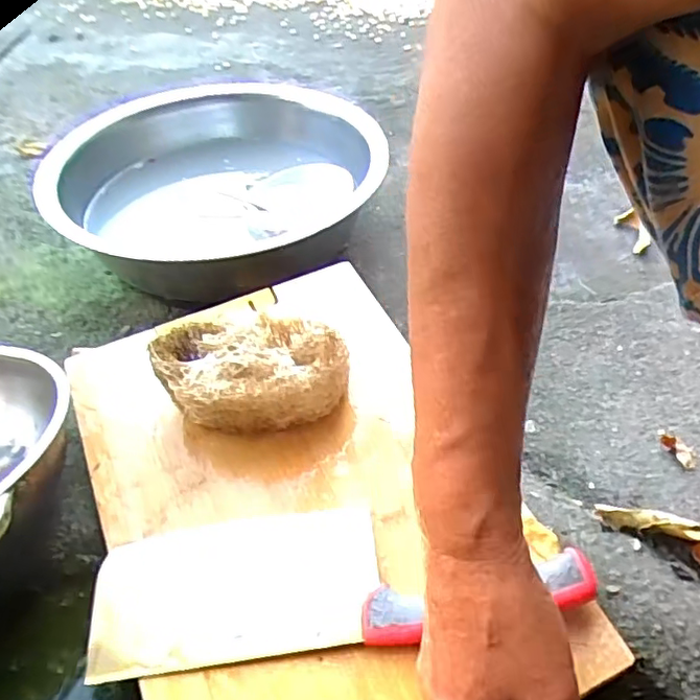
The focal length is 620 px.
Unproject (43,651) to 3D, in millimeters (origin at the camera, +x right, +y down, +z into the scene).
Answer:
(-199, 195, 405)

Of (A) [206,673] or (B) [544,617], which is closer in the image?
(B) [544,617]

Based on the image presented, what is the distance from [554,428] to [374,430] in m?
0.16

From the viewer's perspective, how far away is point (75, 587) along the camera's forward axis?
0.43 metres

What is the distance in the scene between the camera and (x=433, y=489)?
0.24 metres

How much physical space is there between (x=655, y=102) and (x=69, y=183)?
0.63 meters

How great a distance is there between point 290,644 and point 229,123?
0.63 m

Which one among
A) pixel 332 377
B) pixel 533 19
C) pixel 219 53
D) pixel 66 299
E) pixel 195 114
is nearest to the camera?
pixel 533 19

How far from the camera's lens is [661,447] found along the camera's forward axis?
0.50 metres

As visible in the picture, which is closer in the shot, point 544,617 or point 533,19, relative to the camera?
point 533,19

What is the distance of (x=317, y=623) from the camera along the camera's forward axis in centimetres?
37.2

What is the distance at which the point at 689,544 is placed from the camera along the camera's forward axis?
17.28 inches

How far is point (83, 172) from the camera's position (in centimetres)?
70.7

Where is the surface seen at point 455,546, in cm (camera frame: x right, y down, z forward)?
(4.0, 7.5, 23.7)

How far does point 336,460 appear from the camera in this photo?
1.479 ft

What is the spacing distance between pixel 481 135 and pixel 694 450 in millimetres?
402

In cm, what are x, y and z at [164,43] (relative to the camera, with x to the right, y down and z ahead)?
(-34.0, -56.2, 114.5)

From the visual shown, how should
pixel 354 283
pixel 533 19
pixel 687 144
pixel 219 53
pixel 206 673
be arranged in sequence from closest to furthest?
1. pixel 533 19
2. pixel 687 144
3. pixel 206 673
4. pixel 354 283
5. pixel 219 53

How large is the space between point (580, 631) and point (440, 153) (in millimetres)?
296

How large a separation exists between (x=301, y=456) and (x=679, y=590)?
269 millimetres

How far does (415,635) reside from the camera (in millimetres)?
359

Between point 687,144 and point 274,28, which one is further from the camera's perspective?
point 274,28

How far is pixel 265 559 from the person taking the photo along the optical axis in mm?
394
